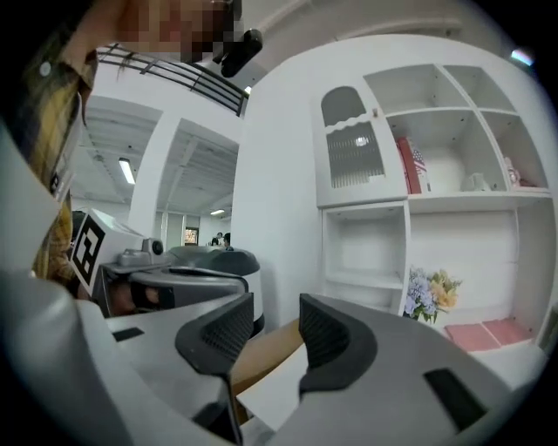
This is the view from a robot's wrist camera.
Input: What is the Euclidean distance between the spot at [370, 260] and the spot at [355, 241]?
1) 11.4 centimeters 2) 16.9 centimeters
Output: 1
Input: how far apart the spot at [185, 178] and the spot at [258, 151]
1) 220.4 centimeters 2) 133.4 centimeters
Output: 1
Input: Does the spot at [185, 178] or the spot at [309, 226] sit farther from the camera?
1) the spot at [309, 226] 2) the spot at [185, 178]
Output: 2
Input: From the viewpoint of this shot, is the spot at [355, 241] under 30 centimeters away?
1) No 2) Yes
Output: 1
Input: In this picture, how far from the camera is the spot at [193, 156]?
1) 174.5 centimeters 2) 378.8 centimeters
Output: 1
